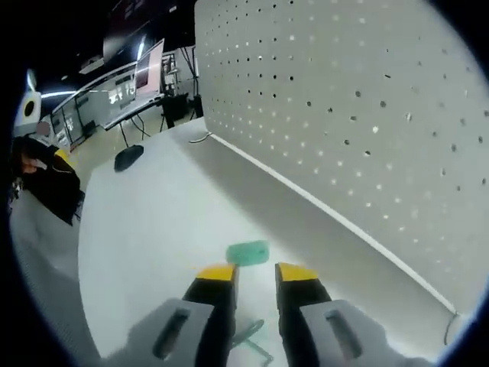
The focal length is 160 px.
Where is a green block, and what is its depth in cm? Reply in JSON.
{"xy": [248, 252], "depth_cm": 16.2}
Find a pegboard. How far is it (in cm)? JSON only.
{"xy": [367, 115], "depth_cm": 10.9}
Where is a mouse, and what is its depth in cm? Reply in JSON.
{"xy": [128, 157], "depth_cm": 31.6}
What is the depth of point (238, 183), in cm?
25.5
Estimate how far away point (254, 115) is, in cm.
23.3
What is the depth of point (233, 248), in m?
0.172
